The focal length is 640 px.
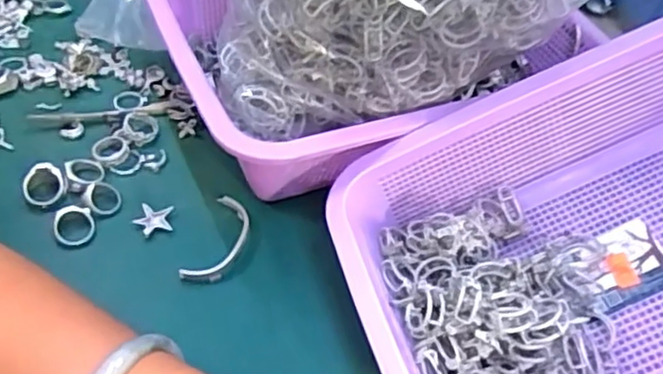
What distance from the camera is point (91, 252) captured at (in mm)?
385

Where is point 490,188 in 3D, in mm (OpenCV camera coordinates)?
(100, 1, 400)

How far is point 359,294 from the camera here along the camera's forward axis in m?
0.349

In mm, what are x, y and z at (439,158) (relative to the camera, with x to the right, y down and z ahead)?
(64, -17, 380)

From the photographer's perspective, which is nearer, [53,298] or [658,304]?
[53,298]

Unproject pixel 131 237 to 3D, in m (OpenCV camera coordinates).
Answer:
(-0.123, 0.031, 0.394)

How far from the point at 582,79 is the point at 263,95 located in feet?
0.614

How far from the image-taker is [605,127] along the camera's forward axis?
0.394 metres

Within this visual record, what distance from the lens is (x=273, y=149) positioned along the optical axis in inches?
13.72

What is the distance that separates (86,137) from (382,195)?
210mm

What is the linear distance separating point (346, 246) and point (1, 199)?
22.0 centimetres

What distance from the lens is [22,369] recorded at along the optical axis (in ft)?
0.885

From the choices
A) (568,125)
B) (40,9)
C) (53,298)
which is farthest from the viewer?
(40,9)

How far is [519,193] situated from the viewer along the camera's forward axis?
405 mm

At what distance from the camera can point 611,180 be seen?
0.399 meters

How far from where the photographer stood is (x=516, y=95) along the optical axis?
368 mm

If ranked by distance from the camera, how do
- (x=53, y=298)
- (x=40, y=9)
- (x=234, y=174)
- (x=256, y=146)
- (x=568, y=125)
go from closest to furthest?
(x=53, y=298) < (x=256, y=146) < (x=568, y=125) < (x=234, y=174) < (x=40, y=9)

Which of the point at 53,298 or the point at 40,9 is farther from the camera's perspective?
the point at 40,9

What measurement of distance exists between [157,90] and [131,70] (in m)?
0.030

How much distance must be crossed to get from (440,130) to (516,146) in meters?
0.053

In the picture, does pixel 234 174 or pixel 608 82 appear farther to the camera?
pixel 234 174

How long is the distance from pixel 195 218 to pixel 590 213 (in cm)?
24.7

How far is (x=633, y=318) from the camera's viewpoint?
35.2 cm
